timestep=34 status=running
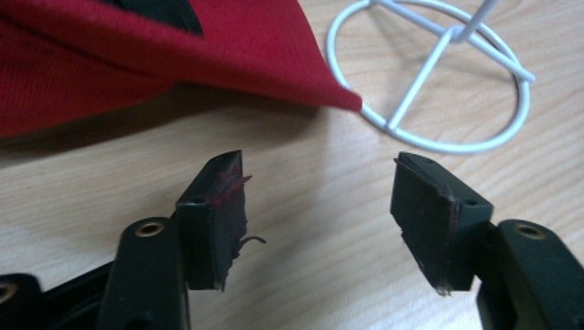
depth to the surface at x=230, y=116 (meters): 0.162
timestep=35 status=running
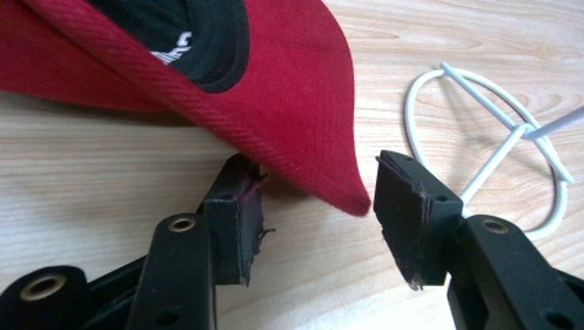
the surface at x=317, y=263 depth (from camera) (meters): 0.142
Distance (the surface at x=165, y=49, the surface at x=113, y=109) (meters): 0.040
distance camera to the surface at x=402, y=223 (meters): 0.086
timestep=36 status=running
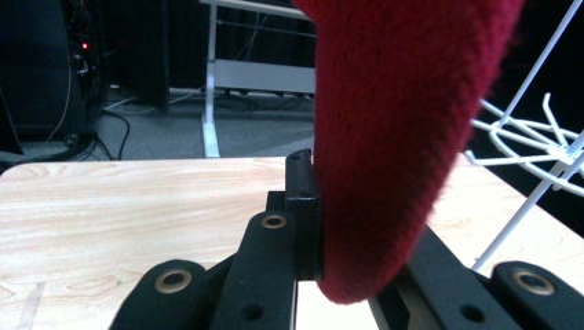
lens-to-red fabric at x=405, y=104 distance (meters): 0.050
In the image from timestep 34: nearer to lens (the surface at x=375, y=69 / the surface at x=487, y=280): surface at x=487, y=280
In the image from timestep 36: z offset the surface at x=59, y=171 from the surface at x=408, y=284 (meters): 0.318
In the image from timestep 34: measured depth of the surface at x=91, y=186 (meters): 0.135
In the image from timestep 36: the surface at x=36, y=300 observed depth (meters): 0.250
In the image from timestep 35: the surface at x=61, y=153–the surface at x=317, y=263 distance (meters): 0.124
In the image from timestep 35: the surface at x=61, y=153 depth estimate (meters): 0.127
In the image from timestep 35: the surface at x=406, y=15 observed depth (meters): 0.257
